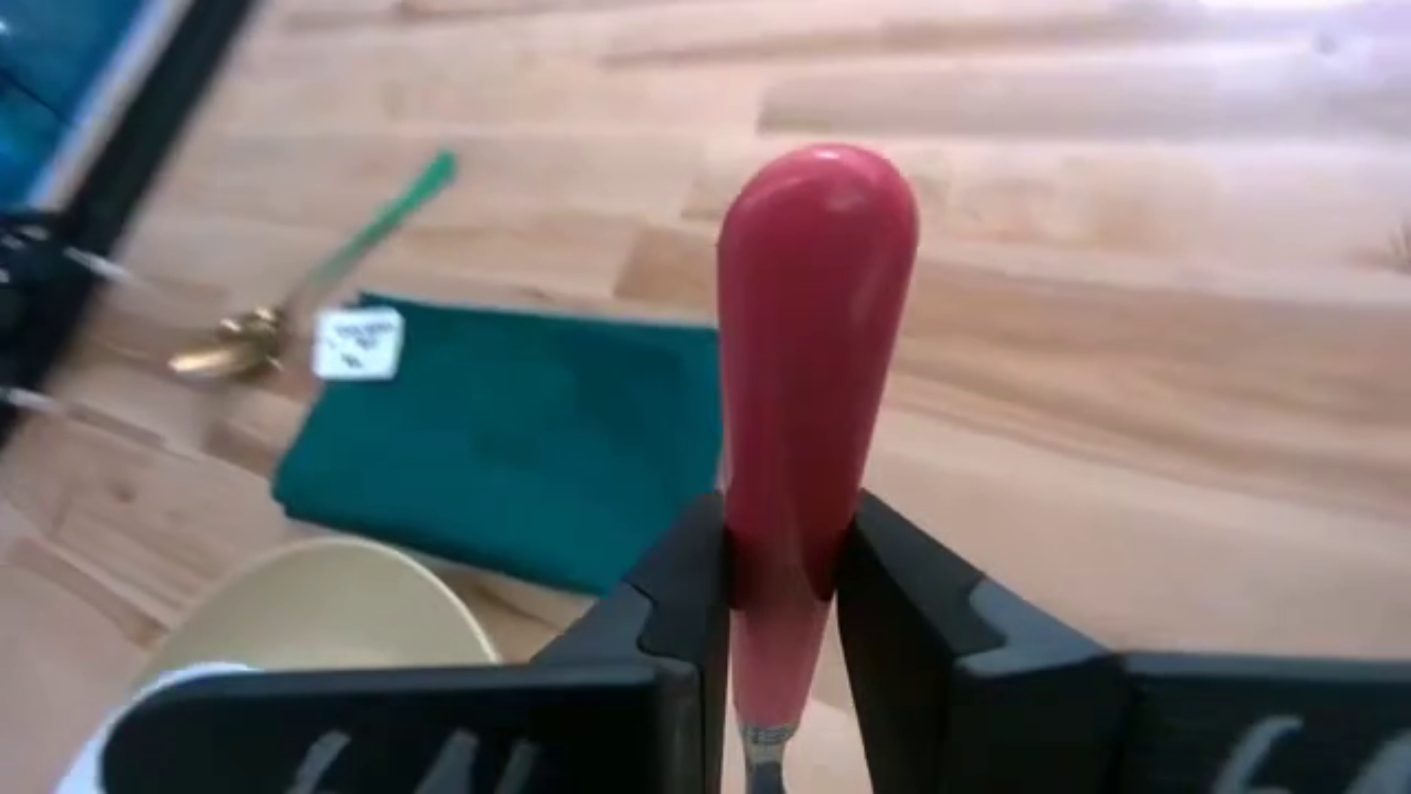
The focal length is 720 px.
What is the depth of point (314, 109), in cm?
51.0
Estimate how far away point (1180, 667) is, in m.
0.036
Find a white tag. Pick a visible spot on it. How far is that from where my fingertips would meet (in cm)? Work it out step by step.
Where the fingertips would meet: at (790, 523), depth ≈ 10.9 cm
White tag: at (360, 331), depth ≈ 37.8 cm
Forward = object depth - fingertip depth = 37.8 - 10.9 = 26.9 cm
Right of the fingertips ≈ -20.1 cm
Down from the fingertips ≈ -5.5 cm
Total distance = √(forward² + right² + down²) = √(26.9² + (-20.1)² + (-5.5)²) = 34.0 cm
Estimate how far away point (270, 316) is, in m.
0.430
